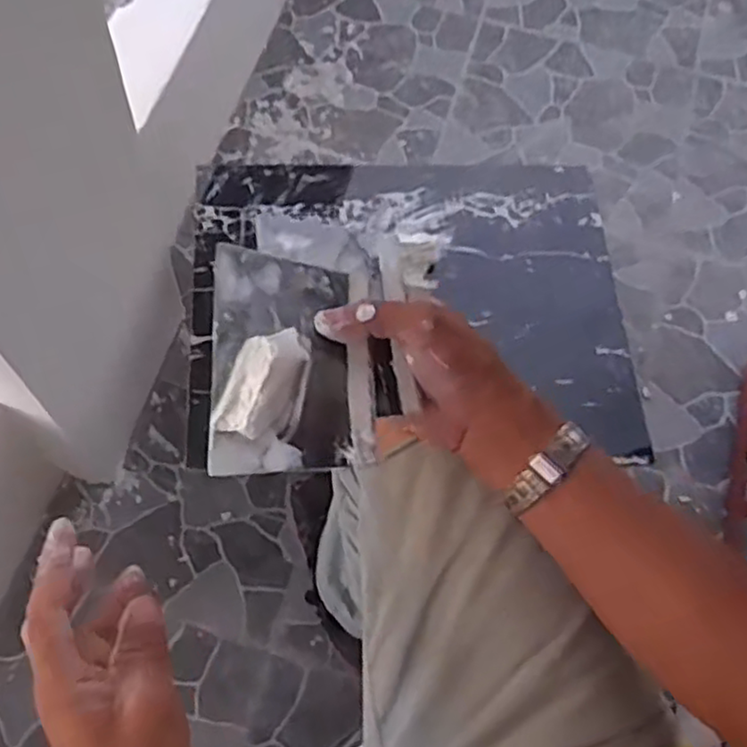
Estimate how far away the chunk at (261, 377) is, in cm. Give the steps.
Endpoints: (257, 336), (257, 440)
Real size ≈ 5.9 cm
Size in the image = 440 − 336 = 104 px
Focal length ≈ 700 px
Distance = focal length × real size / size in the image = 700 × 5.9 / 104 = 39.7 cm
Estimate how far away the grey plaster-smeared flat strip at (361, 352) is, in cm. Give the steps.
Endpoints: (356, 265), (364, 463)
Real size ≈ 12.1 cm
Size in the image = √((364 − 356)² + (463 − 265)²) = 198 px
Distance = focal length × real size / size in the image = 700 × 12.1 / 198 = 42.8 cm
